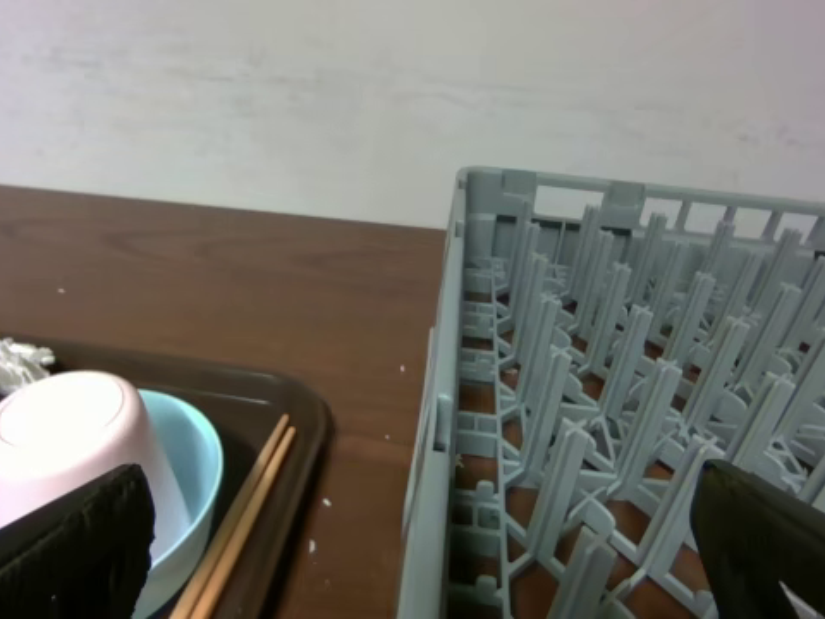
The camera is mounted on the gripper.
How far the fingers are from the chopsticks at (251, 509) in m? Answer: Roughly 0.217 m
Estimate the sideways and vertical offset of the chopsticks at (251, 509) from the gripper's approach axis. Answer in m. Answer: 0.081 m to the left, 0.141 m down
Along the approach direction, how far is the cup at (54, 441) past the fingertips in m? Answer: Roughly 0.093 m
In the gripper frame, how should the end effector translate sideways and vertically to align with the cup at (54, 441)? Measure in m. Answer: 0.132 m to the left, 0.059 m down
